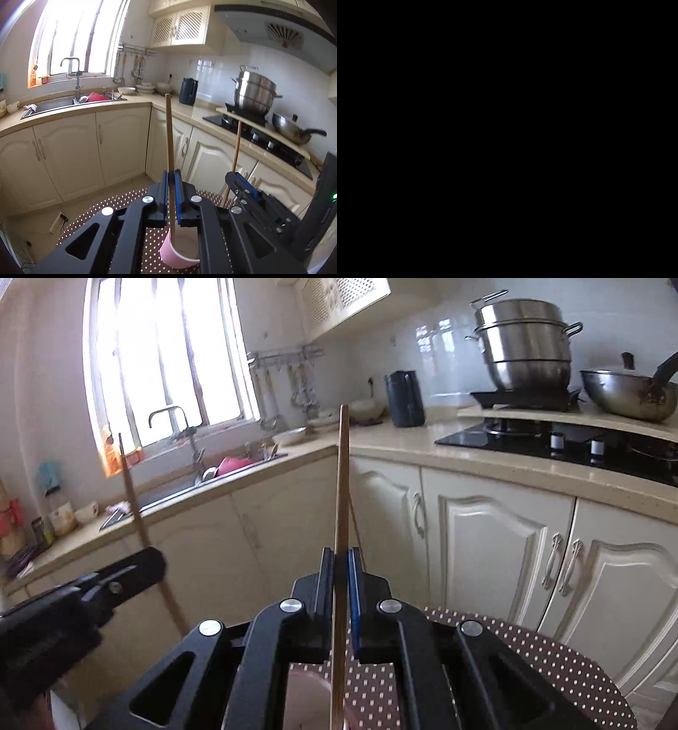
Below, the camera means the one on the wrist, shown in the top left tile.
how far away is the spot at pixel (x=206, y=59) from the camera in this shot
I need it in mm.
~1120 millimeters.

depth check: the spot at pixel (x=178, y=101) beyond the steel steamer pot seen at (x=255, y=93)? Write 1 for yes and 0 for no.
1

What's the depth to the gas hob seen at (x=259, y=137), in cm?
~63.1 centimeters.

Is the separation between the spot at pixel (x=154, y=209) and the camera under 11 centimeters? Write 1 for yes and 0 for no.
1

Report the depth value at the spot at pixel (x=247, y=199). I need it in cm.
~11.0 centimeters.

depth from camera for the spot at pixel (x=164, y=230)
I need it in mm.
~246 millimeters.

